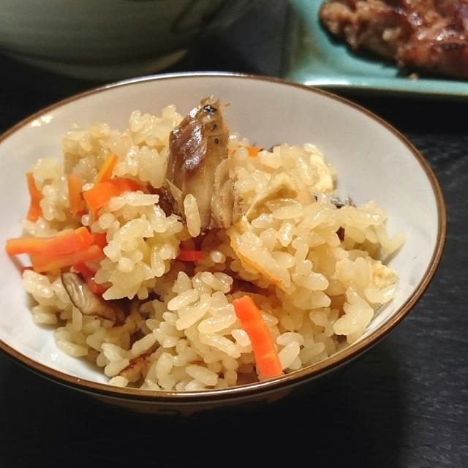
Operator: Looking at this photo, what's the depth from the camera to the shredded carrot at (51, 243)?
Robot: 0.24 m
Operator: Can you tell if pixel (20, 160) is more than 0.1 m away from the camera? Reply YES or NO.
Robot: YES
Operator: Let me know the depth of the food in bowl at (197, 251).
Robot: 0.23 m
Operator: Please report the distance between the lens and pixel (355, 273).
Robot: 0.23 m
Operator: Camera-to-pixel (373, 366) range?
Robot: 0.25 m
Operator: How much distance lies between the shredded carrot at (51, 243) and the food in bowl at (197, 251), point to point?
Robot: 0.04 m
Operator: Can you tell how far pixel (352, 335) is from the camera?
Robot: 0.22 m
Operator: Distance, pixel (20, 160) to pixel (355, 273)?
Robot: 0.10 m
